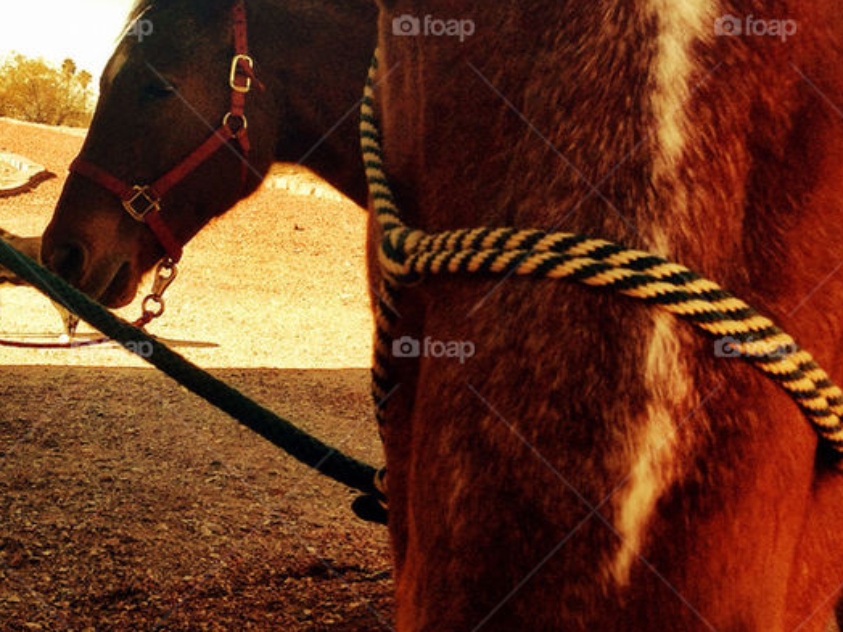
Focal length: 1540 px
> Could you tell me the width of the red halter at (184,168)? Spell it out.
Twenty-nine centimetres.
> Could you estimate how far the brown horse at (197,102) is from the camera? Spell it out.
Two hundred fifty-nine centimetres.
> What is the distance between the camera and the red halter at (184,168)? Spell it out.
Two hundred sixty centimetres.
